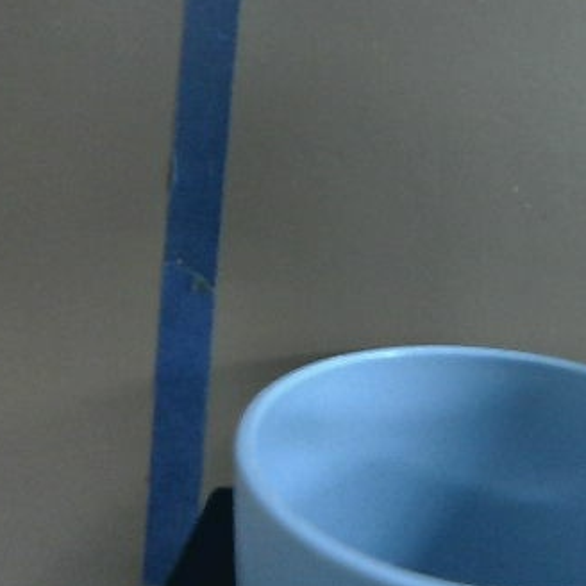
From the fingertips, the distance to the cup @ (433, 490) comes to 1.4 cm.
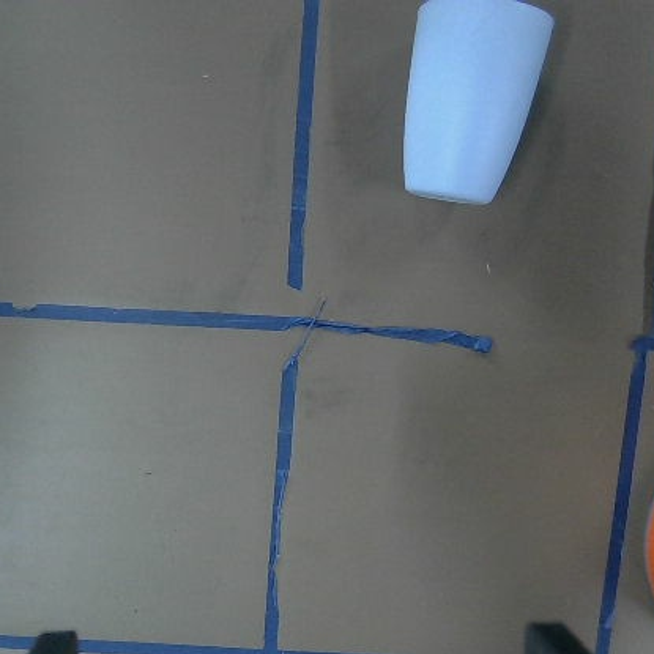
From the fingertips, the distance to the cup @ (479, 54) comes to 36.0 cm.
